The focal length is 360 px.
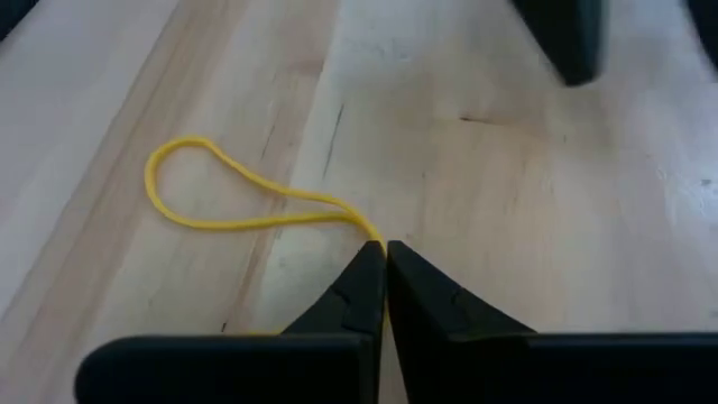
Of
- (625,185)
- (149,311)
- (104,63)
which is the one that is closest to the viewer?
(149,311)

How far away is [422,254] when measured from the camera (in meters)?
0.114

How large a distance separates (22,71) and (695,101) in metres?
0.267

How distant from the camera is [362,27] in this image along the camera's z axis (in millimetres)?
161

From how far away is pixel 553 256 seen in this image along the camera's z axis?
114 millimetres

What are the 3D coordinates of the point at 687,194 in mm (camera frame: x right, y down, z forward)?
(112, -2, 125)

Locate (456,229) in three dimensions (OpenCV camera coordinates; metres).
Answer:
(0.031, 0.009, 0.118)

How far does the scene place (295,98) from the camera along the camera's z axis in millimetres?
142

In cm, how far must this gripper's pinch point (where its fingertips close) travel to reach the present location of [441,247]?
1.7

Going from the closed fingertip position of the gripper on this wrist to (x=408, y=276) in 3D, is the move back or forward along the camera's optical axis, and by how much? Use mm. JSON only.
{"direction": "back", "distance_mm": 25}

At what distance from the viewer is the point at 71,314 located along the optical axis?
0.104 metres

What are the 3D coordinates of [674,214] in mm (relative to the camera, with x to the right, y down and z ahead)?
(105, 4, 121)

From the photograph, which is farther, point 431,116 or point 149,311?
point 431,116

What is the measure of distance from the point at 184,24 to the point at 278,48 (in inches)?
1.80

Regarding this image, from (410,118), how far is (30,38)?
0.534 feet

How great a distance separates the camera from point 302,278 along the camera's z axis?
0.110m

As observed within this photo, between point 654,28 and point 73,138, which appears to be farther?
point 654,28

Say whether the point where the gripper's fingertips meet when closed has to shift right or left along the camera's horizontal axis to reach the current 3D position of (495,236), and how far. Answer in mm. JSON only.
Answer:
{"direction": "right", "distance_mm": 33}

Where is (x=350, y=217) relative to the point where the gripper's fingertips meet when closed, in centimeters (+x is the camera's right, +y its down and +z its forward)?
(-1.3, -1.4, 1.0)

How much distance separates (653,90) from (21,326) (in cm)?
23.2

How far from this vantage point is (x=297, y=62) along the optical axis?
0.151 meters

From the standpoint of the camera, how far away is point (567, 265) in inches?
4.46

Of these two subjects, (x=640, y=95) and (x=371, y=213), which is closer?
(x=371, y=213)

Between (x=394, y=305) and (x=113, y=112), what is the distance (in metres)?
0.125

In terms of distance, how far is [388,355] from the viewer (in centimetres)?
10.3

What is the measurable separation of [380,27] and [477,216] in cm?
9.5

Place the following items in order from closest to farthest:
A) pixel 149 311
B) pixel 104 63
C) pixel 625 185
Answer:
1. pixel 149 311
2. pixel 625 185
3. pixel 104 63
